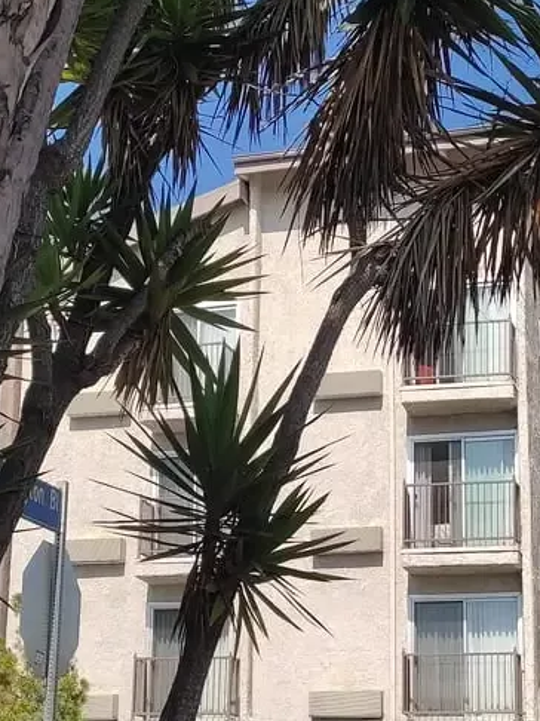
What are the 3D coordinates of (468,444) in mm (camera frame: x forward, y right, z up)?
(24704, 3655, -1551)

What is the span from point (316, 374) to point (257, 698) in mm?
19299

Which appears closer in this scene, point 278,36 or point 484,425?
point 278,36

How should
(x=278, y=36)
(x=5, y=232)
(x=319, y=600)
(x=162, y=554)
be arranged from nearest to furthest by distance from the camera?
(x=5, y=232) → (x=162, y=554) → (x=278, y=36) → (x=319, y=600)

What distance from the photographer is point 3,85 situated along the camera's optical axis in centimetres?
294

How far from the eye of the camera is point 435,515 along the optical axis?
24431 mm

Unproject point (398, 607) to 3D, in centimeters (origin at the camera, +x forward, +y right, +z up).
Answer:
(2367, 229, -441)

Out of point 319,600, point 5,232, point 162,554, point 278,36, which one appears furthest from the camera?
point 319,600

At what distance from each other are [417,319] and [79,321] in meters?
1.55

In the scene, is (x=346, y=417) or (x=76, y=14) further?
(x=346, y=417)

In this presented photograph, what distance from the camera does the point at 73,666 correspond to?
76.2ft

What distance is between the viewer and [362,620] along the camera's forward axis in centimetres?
2382

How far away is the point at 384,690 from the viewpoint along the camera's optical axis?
912 inches

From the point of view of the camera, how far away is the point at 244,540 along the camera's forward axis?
5.06 m

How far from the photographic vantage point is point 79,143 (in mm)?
4429

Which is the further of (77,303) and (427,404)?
(427,404)

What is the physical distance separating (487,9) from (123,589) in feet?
69.4

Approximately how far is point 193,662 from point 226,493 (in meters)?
0.70

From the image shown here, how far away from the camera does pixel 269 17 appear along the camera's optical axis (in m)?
6.48

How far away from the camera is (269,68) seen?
6.72 meters

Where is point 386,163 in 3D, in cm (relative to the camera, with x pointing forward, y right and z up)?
(589, 50, 83)

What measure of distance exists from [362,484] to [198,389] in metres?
20.0

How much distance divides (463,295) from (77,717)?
13743mm
